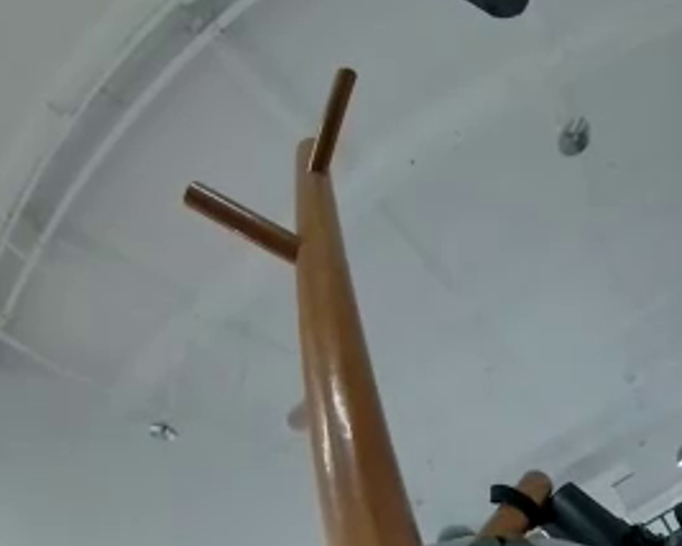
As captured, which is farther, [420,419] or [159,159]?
[420,419]

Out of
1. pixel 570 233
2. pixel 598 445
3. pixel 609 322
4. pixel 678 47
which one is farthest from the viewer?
pixel 598 445

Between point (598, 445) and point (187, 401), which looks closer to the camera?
point (187, 401)

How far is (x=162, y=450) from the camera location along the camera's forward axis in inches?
126.60

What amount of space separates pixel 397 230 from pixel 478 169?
671mm

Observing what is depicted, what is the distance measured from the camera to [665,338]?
3.078 meters

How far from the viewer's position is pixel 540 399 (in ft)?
12.010

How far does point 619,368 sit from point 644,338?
0.494 metres

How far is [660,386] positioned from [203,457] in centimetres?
518.3

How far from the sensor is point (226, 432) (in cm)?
342.6

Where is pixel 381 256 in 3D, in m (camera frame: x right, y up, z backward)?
(0.275, 0.119, -2.751)

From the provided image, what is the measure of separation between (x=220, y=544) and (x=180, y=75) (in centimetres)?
392.6

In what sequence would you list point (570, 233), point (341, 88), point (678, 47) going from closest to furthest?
point (341, 88) < point (678, 47) < point (570, 233)

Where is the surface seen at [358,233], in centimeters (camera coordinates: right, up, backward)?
(11.2, 26.2, -264.8)

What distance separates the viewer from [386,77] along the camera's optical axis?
83.21 inches

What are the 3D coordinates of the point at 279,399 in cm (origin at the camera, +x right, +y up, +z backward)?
(-55.7, -104.7, -332.9)

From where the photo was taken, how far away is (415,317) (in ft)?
10.023

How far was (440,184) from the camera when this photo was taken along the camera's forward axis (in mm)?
2448

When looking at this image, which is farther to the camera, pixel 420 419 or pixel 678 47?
pixel 420 419

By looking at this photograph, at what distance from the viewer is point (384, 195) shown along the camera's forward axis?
2.505 m

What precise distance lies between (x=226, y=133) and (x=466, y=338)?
2.344 m

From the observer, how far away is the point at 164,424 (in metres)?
3.073

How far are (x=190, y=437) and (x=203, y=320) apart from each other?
1.106 m
